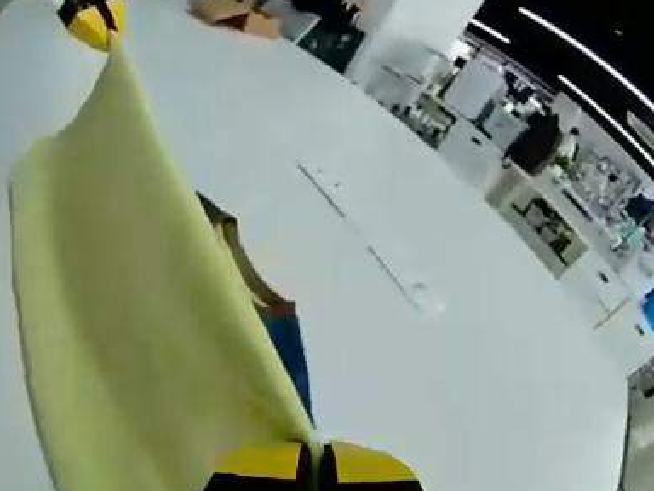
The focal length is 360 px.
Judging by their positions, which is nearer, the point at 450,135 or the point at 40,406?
the point at 40,406

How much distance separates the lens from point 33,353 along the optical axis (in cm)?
17.3

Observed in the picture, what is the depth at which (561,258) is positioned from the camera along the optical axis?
159.62 inches

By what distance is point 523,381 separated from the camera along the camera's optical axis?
0.416 meters

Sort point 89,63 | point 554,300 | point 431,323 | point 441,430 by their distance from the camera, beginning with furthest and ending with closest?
1. point 554,300
2. point 89,63
3. point 431,323
4. point 441,430

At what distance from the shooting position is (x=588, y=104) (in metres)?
4.451

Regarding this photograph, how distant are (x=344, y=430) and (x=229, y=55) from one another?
2.986 ft

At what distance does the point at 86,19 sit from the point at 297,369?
33.4cm

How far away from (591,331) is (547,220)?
167.24 inches

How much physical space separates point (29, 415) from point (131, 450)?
3.02 inches

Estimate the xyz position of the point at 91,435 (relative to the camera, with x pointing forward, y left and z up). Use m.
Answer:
(0.156, 0.137, -0.109)

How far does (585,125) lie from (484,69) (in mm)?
4105

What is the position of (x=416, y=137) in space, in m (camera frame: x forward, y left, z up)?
(1.034, -0.270, 0.328)

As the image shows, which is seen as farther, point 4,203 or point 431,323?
point 431,323

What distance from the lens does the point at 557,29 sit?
3742mm

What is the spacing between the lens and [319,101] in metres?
0.836

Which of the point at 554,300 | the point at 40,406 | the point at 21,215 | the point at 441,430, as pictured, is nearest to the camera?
the point at 40,406

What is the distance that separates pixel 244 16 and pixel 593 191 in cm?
553.7

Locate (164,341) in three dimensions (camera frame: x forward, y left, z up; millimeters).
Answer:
(152, 76, -44)

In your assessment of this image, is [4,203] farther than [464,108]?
No

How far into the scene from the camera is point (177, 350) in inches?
5.79

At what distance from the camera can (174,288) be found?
15.0 cm

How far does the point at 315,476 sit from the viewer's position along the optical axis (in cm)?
9.3
